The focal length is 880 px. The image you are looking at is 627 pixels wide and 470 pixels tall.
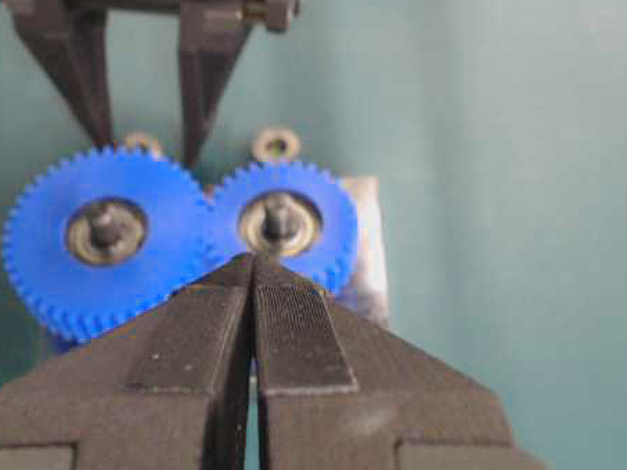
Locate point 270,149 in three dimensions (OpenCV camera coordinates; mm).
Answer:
(-19, -38, 397)

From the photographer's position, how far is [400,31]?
1.459ft

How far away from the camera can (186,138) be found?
1.237 feet

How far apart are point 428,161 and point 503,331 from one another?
89 mm

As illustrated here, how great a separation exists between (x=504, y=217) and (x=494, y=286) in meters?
0.035

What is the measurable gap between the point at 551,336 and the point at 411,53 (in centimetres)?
16.1

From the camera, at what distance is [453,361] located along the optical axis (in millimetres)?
346

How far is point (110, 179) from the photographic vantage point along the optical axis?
334 mm

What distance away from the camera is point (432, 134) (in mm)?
408

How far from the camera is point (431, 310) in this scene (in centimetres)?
35.8

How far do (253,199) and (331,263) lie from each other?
0.040 metres

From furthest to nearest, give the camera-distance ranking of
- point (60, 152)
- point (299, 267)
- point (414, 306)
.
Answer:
point (60, 152)
point (414, 306)
point (299, 267)

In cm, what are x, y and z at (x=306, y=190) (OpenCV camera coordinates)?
(-0.3, -1.7, 33.0)

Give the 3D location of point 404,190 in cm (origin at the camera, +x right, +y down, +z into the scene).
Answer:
(4.0, -2.0, 39.1)

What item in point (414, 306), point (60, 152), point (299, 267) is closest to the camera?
point (299, 267)

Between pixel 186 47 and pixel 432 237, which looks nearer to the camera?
pixel 186 47

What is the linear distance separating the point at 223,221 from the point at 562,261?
0.476ft

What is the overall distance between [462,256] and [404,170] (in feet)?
0.165

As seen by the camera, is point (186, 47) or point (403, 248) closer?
point (186, 47)

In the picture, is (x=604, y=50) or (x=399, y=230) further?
(x=604, y=50)

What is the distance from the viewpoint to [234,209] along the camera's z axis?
0.326 metres

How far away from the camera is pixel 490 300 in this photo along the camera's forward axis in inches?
14.18

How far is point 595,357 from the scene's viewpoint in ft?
1.137
